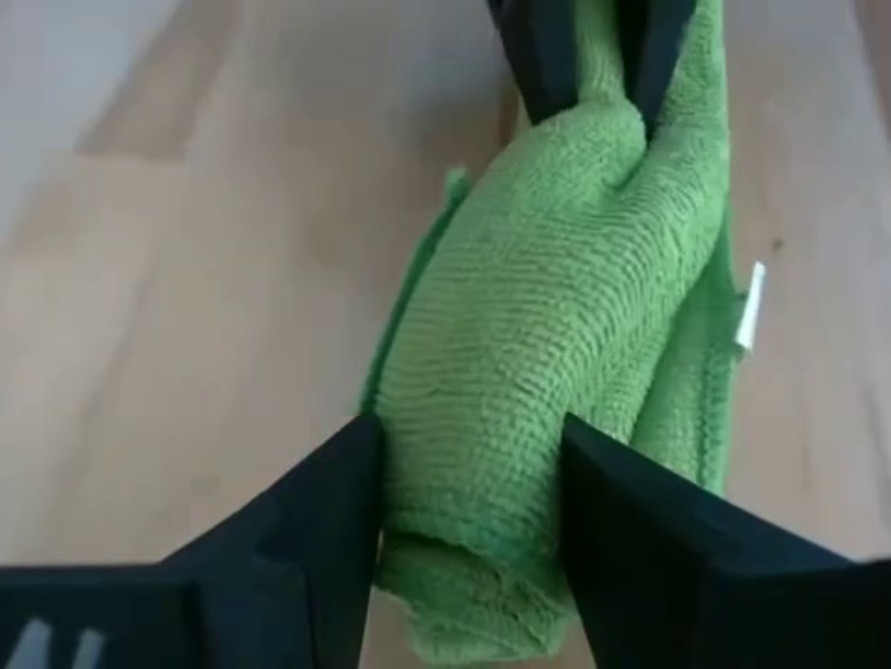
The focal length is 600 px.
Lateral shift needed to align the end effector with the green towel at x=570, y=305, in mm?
It comes to 16 mm to the right.
